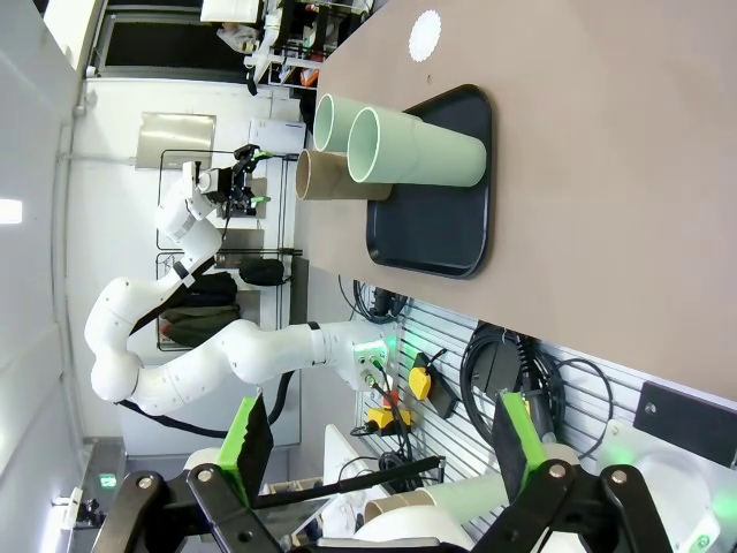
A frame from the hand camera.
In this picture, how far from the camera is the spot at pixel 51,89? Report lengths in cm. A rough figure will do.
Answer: 239
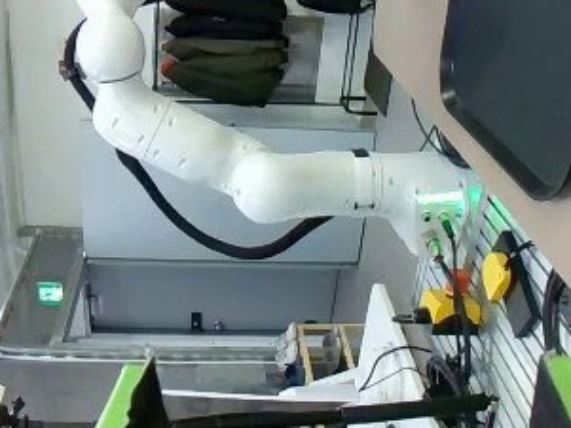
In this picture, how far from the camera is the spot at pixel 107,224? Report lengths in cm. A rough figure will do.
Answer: 455
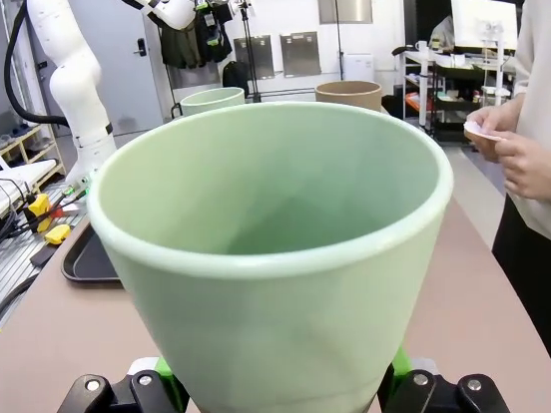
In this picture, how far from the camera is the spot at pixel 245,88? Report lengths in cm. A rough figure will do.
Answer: 389
